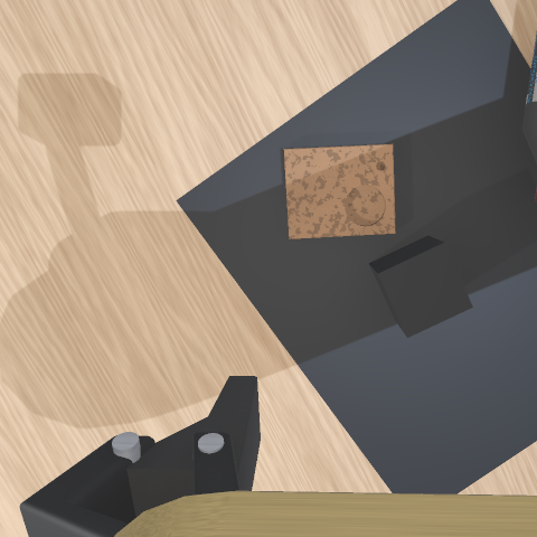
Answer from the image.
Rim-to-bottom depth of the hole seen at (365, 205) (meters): 0.003 m
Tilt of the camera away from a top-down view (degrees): 9 deg
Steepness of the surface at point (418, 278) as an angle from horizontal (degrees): 0 deg
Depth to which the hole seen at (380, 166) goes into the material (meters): 0.003 m
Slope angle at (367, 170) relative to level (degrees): 0 deg
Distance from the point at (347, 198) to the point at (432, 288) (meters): 0.076 m
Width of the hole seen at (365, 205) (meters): 0.025 m
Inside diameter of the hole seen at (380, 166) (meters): 0.006 m
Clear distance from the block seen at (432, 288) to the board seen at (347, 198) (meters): 0.011 m
